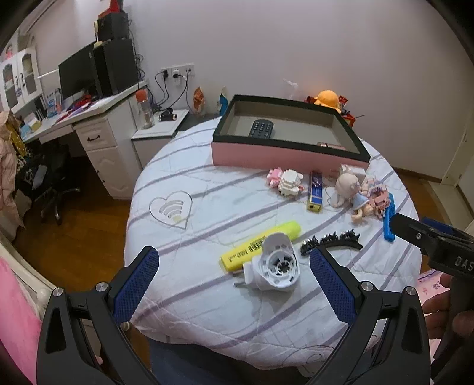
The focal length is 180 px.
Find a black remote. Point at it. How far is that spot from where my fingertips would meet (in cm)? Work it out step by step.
Where the fingertips would meet: pixel (232, 242), depth ≈ 13.1 cm
Black remote: pixel (262, 127), depth ≈ 37.0 cm
Ahead = object depth − fingertip depth = 37.0 − 13.1 = 23.9 cm
Right of the fingertips ≈ 6.5 cm
Down from the fingertips ≈ -17.9 cm
Distance = √(ahead² + right² + down²) = √(23.9² + 6.5² + (-17.9)²) = 30.6 cm
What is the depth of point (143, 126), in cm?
104.5
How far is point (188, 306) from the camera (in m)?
0.161
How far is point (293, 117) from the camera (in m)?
0.445
